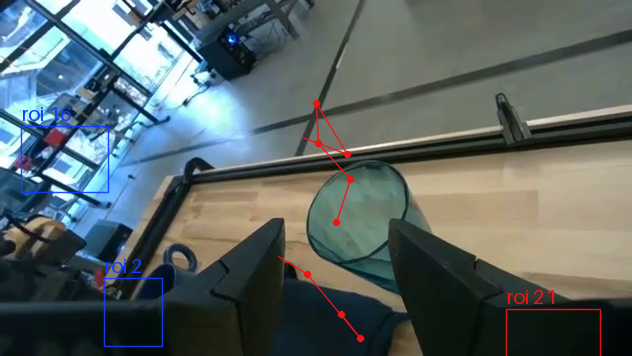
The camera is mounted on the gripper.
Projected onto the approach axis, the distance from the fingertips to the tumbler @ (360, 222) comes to 16.6 centimeters.
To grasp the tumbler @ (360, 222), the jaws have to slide right.
